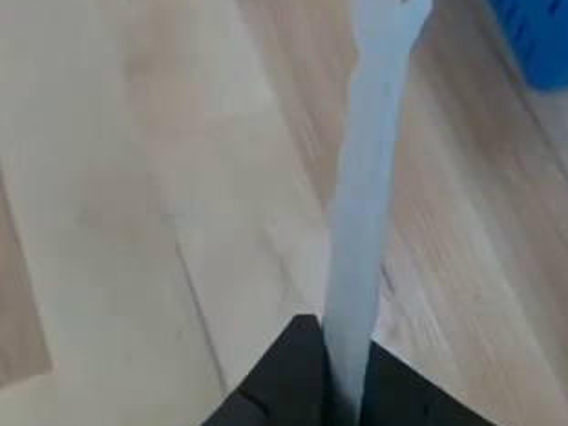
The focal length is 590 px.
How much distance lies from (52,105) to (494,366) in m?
0.15

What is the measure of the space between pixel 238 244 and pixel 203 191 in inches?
0.78

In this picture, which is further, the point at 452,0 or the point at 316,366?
the point at 452,0

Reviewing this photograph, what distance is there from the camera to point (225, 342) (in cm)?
15.8

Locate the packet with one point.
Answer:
(364,181)

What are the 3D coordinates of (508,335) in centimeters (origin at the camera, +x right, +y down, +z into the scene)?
(5.9, 3.2, 15.7)

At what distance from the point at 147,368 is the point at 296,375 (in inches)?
3.40

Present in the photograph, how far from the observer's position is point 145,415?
0.490 feet

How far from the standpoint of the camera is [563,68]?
17.3 centimetres

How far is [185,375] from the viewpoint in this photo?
0.504ft

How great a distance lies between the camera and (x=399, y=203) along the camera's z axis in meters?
0.17

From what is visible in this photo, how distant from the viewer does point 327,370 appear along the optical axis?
8.5cm

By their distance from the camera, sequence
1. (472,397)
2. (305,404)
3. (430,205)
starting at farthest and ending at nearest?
(430,205) → (472,397) → (305,404)

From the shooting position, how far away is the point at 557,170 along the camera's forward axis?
177 millimetres

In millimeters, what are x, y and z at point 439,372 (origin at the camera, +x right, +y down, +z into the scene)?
(40, 41, 153)

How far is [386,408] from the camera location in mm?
70

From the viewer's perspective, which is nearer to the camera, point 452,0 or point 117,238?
point 117,238
